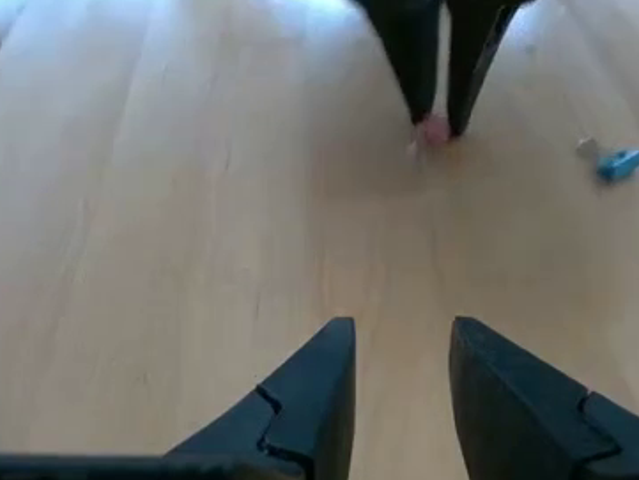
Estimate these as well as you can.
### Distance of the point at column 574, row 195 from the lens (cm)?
It's 22.1 centimetres away.

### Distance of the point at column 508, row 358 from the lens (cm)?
It's 8.4 centimetres away.

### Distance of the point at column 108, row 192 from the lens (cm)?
It's 26.2 centimetres away.

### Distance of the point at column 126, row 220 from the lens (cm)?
It's 24.8 centimetres away.

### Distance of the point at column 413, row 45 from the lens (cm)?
It's 22.9 centimetres away.

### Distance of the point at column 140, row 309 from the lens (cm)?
It's 21.6 centimetres away.

